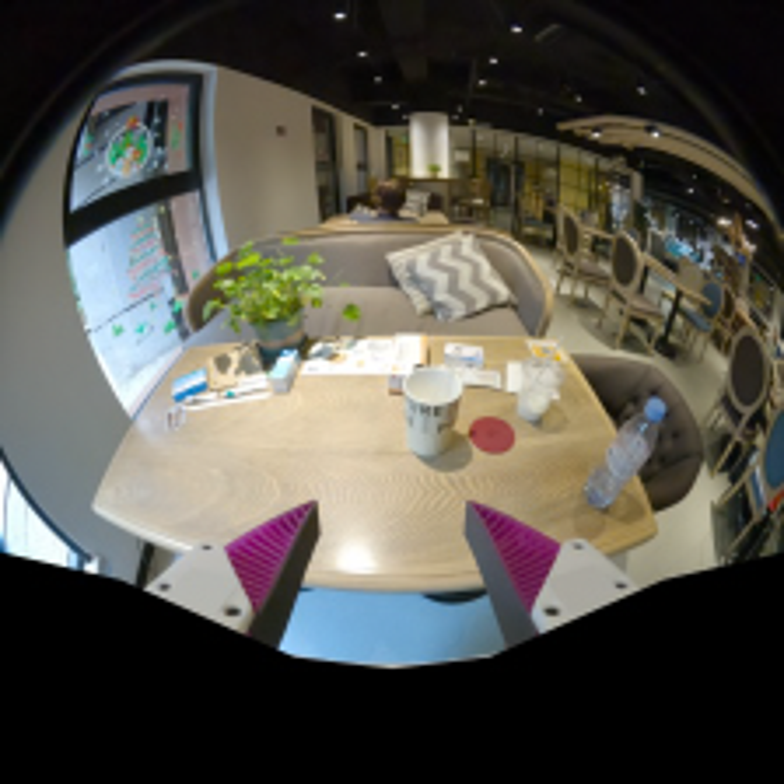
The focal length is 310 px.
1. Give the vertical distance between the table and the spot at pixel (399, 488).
0.0 cm.
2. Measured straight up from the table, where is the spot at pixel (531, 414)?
1.6 cm.
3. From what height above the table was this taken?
42.9 cm.
